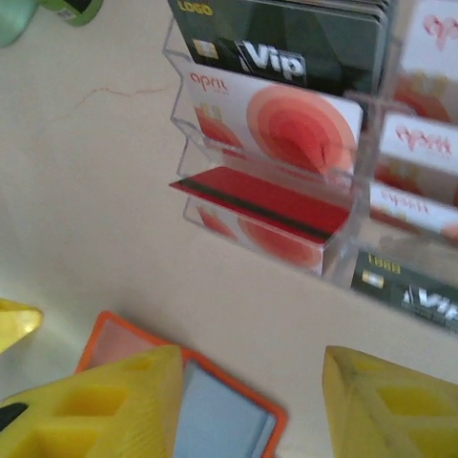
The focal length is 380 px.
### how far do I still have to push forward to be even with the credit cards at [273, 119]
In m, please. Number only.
0.100

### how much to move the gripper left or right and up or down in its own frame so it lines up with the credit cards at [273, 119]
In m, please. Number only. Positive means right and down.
[0.009, -0.041]

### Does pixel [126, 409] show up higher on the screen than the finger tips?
no

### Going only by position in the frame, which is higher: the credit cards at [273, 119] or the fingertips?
the credit cards at [273, 119]

